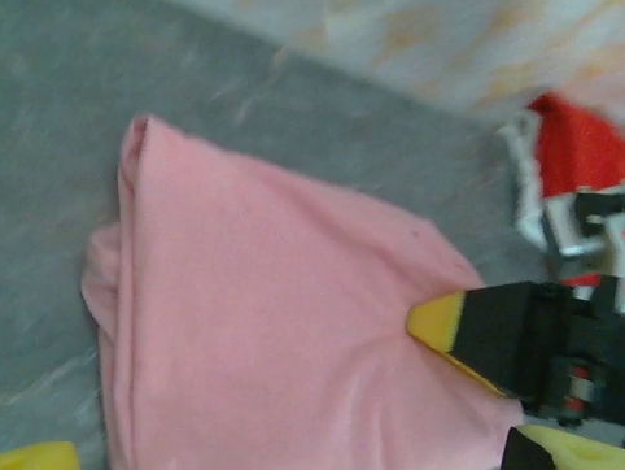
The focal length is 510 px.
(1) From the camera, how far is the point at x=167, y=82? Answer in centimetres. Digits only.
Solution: 32.7
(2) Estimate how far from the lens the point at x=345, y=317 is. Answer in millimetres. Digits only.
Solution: 305
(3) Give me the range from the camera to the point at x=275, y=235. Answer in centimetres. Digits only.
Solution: 30.2
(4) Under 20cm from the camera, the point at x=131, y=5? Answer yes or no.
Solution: no
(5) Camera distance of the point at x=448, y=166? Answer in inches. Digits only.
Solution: 18.8
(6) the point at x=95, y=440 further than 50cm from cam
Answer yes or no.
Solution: no
